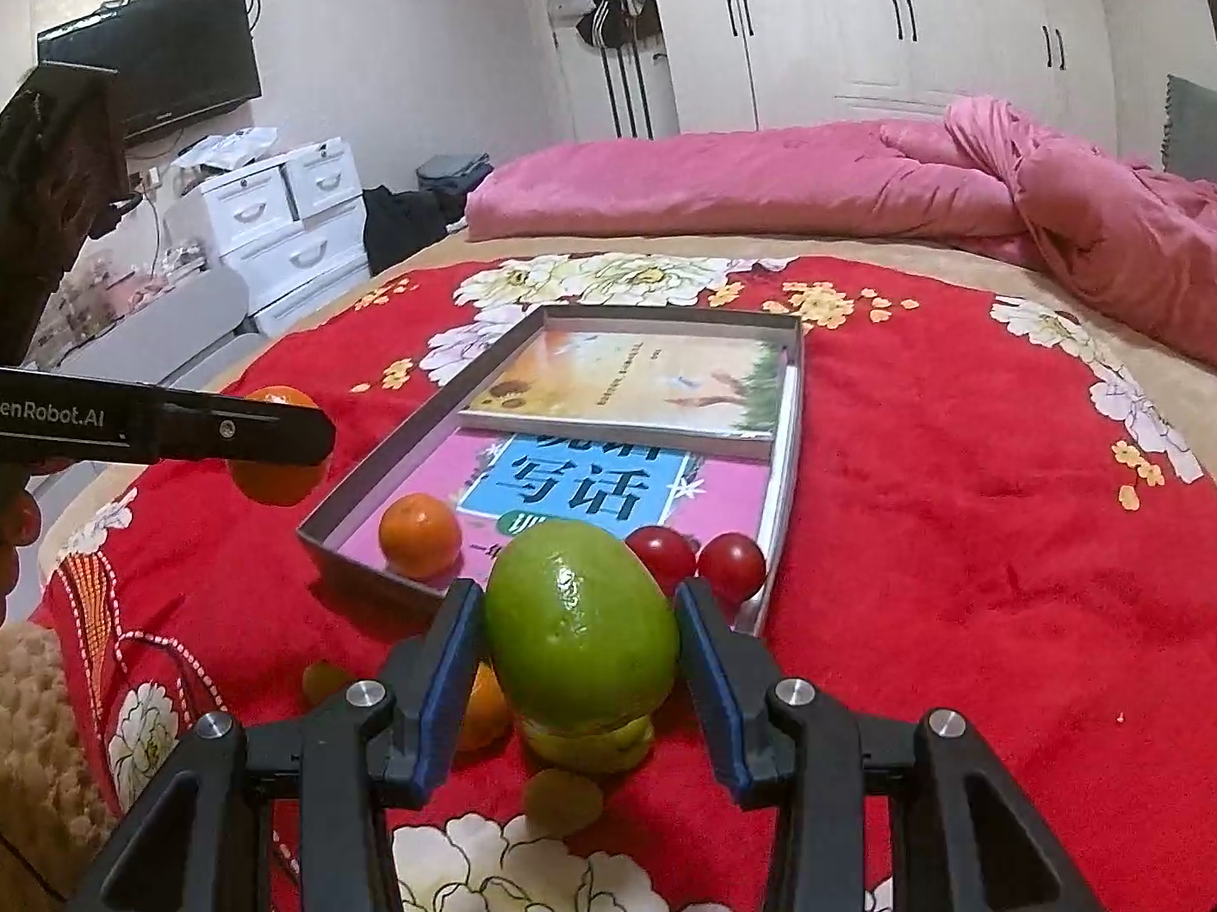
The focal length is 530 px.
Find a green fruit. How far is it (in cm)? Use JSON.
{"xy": [580, 627], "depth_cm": 10.0}
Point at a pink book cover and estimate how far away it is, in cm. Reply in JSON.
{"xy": [504, 483], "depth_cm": 30.3}
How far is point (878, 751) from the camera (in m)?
0.064
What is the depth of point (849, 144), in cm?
89.7
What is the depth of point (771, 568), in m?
0.188
